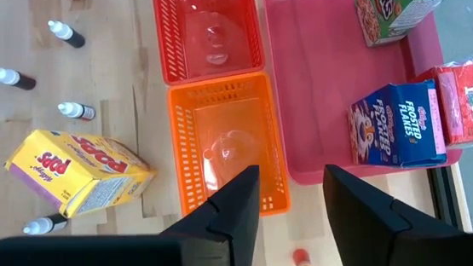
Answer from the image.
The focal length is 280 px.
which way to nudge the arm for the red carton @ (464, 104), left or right right
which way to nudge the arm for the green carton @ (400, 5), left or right right
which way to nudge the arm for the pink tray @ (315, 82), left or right right
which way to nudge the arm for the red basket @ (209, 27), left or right left
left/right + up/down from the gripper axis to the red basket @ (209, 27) left 95 mm, up 58 mm
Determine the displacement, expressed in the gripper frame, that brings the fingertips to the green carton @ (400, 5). right 116 mm, up 78 mm, forward 203 mm
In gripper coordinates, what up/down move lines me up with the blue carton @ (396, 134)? down 26 mm
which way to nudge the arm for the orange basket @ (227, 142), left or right left
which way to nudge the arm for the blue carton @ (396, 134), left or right right
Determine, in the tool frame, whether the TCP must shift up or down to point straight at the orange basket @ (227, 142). down
